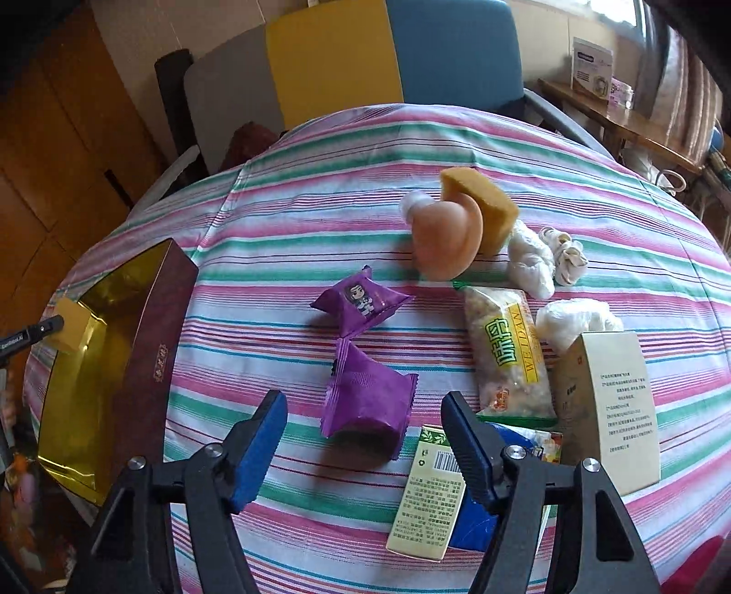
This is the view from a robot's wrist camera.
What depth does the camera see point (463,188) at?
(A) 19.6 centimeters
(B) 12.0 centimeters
(A) 19.6 centimeters
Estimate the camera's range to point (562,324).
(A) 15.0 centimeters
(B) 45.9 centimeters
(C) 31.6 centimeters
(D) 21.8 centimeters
(A) 15.0 centimeters
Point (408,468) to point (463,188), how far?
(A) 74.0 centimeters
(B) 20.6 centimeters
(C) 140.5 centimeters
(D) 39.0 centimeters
(B) 20.6 centimeters
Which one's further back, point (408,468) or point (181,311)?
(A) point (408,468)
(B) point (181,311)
(B) point (181,311)
